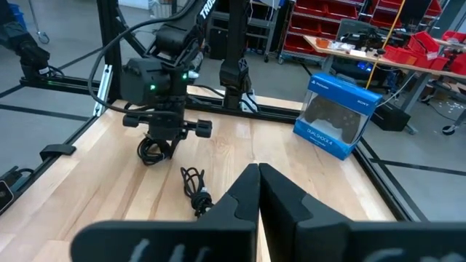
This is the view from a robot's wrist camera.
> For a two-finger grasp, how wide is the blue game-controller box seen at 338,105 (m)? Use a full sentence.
Side to side, the width of the blue game-controller box seen at 338,105 is about 0.171 metres.
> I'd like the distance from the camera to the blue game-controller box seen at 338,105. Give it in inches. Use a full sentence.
The distance from the camera to the blue game-controller box seen at 338,105 is 23.8 inches.
